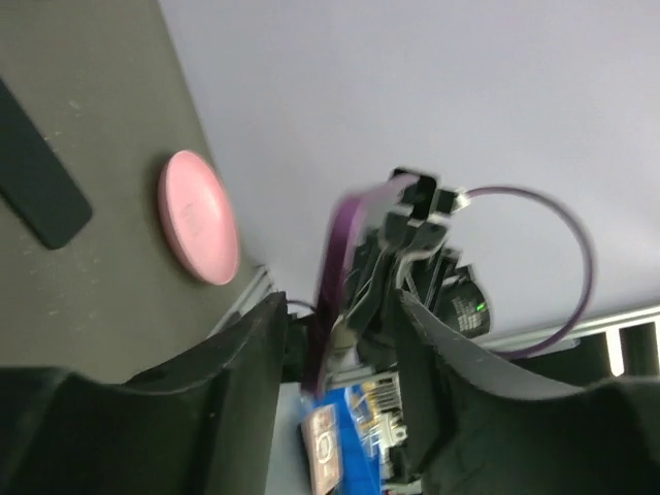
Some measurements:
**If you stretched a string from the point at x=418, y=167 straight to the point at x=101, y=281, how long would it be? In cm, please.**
About 56.3 cm.

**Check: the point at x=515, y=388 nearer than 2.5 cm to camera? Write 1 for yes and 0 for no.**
0

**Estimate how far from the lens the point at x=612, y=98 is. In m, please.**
About 0.664 m.

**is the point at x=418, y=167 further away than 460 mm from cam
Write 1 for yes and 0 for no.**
1

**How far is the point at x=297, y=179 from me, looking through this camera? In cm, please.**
About 79.8 cm.

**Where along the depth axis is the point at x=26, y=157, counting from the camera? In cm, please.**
About 33.1 cm.

